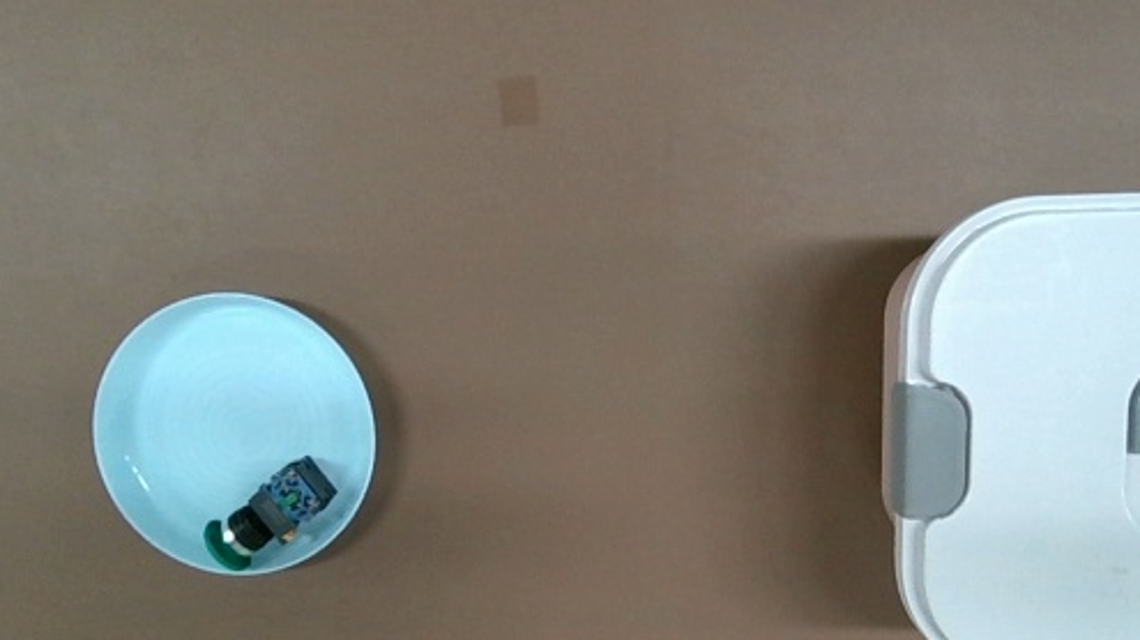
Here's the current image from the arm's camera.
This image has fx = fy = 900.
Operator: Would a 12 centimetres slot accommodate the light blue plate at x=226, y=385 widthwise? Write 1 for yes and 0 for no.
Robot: 0
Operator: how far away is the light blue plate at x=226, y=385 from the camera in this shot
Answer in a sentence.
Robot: In this image, the depth of the light blue plate at x=226, y=385 is roughly 58.5 centimetres.
